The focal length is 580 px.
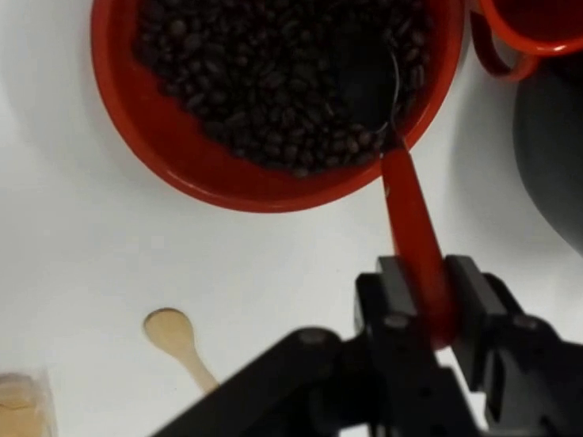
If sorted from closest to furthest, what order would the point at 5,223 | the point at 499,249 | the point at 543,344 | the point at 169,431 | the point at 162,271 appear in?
the point at 169,431 → the point at 543,344 → the point at 5,223 → the point at 162,271 → the point at 499,249

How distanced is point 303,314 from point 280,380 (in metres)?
0.313

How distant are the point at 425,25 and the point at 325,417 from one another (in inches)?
8.48

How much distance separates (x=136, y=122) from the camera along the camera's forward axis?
263mm

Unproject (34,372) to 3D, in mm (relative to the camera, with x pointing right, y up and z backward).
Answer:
(-171, -103, -395)

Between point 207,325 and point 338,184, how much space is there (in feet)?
0.534

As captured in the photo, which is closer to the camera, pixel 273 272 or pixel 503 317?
pixel 503 317

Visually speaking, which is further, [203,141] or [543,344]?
[203,141]

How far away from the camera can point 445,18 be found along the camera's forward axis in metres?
0.265

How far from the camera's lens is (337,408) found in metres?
0.122

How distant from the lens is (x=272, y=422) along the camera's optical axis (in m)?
0.100

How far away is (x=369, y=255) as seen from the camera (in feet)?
1.311

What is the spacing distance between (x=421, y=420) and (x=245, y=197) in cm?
20.4

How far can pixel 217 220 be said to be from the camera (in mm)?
357

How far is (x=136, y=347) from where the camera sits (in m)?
0.402

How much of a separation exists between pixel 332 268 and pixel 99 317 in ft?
0.512

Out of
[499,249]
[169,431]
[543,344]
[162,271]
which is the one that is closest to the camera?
[169,431]

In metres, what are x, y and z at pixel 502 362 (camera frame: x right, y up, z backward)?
(0.042, -0.029, -0.114)

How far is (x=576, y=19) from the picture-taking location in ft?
0.850

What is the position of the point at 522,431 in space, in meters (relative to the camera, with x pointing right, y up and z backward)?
(0.041, -0.038, -0.100)

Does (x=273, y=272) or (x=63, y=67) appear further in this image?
(x=273, y=272)

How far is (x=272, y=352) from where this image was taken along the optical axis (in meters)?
0.117

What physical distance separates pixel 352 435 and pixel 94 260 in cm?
30.0
